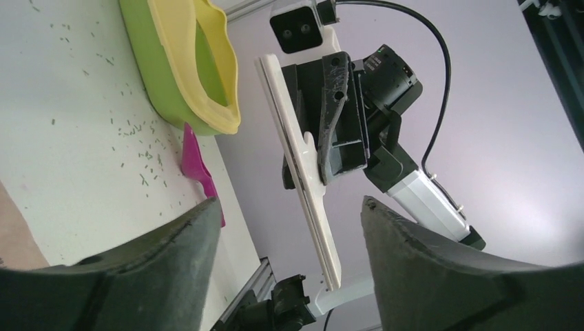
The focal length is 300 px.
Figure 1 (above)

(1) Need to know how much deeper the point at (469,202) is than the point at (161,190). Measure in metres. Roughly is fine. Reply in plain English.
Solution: Roughly 0.32 m farther from the camera.
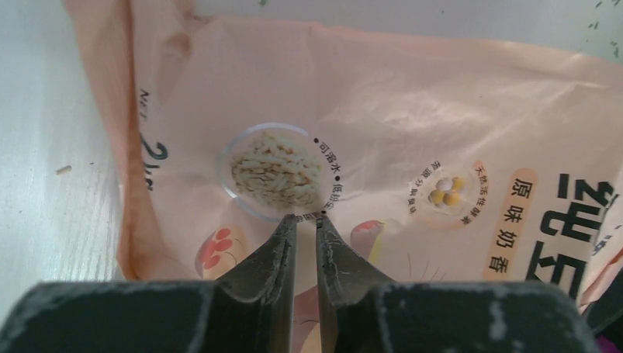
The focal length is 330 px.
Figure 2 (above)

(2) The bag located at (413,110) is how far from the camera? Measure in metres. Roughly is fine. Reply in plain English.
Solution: Roughly 0.19 m from the viewpoint.
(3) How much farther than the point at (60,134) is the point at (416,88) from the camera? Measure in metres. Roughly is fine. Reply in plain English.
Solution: It's 0.04 m deeper.
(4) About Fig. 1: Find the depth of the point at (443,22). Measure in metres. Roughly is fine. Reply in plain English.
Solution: Approximately 0.81 m.
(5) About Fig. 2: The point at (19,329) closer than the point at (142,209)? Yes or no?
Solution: yes
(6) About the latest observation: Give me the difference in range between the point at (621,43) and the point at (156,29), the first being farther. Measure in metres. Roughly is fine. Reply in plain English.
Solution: My estimate is 0.22 m.
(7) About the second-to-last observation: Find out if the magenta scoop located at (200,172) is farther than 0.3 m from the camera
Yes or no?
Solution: yes
